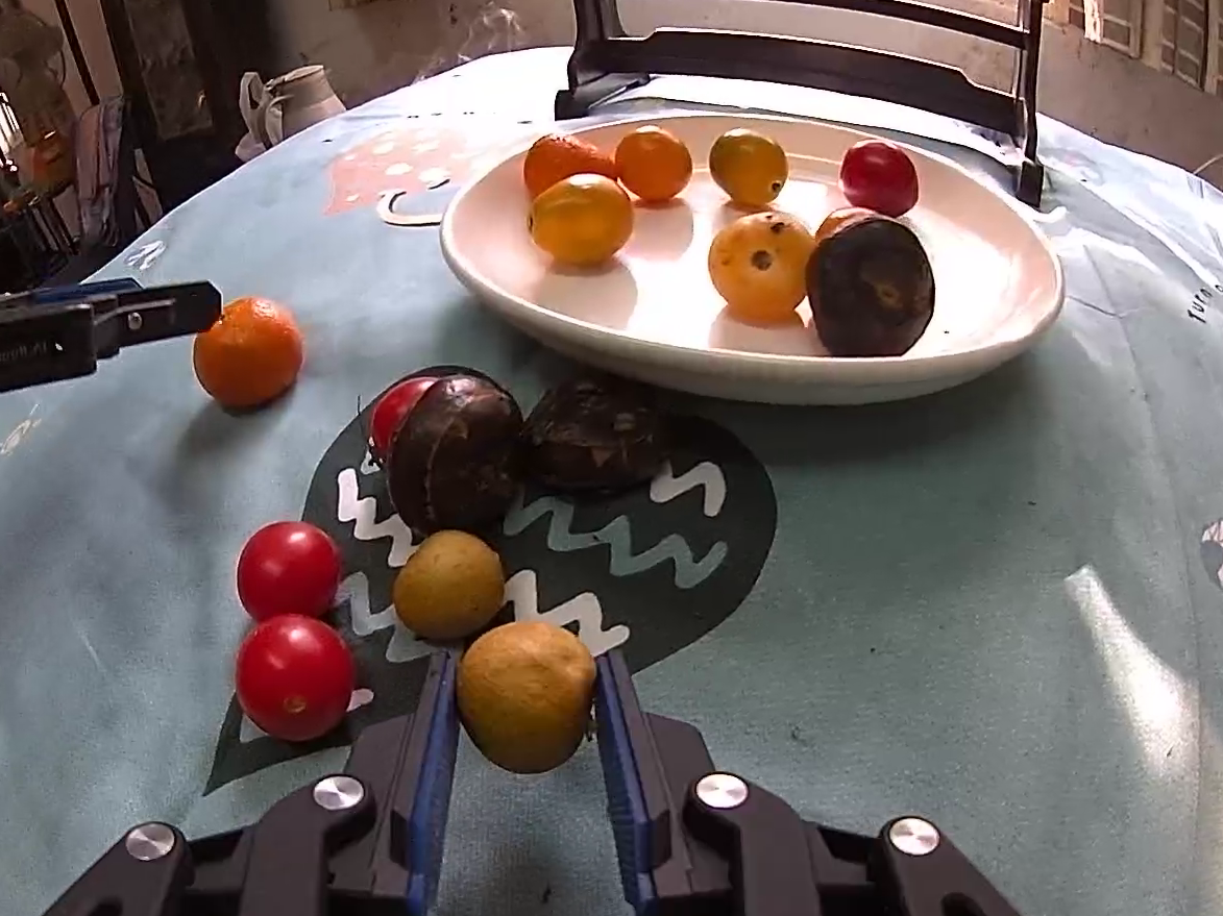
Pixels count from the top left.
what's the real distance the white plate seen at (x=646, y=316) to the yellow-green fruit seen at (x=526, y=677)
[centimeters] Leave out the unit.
15.3

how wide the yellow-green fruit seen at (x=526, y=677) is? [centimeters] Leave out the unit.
2.4

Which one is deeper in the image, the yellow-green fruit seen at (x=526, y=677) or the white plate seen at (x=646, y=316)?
white plate

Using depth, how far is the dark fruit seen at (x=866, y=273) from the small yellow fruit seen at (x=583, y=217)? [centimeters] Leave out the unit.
10.7

